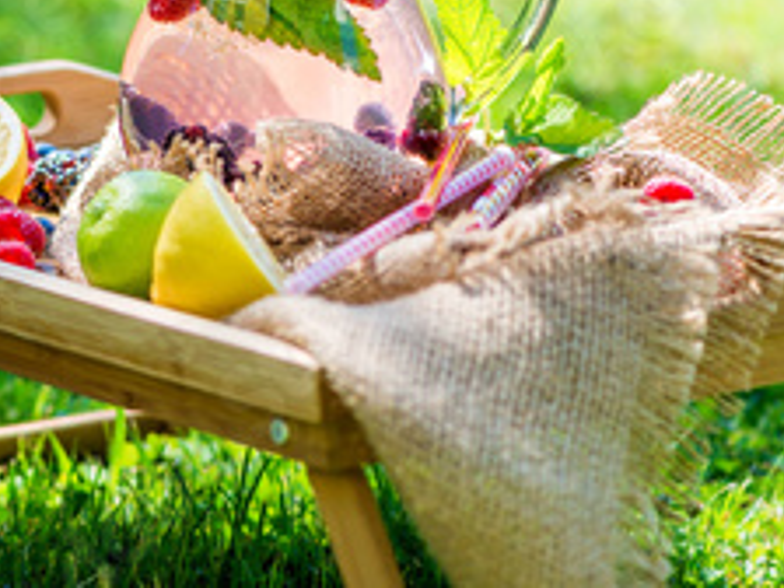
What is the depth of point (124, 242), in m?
2.020
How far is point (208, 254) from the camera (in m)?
1.913
